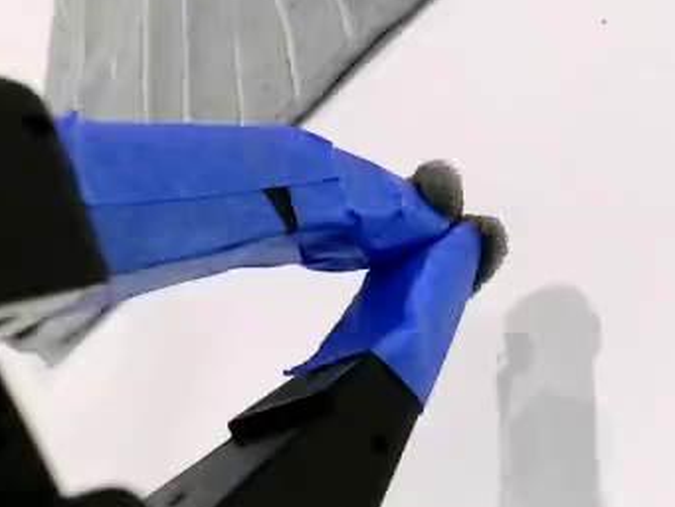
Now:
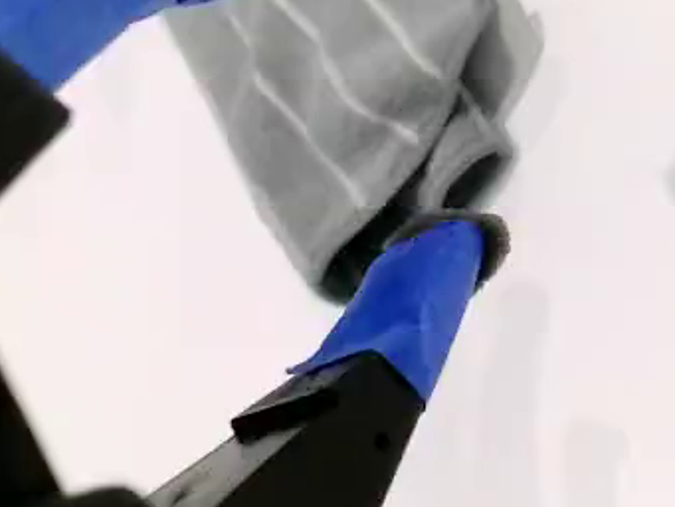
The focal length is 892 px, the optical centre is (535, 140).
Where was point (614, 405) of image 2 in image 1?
hidden
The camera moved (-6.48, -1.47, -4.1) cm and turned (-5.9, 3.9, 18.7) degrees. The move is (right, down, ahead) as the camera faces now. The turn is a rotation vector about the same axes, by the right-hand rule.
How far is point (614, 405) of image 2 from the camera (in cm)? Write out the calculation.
Same point in image 1: hidden, so can't triangulate
Depth by eye ~ 24.0 cm
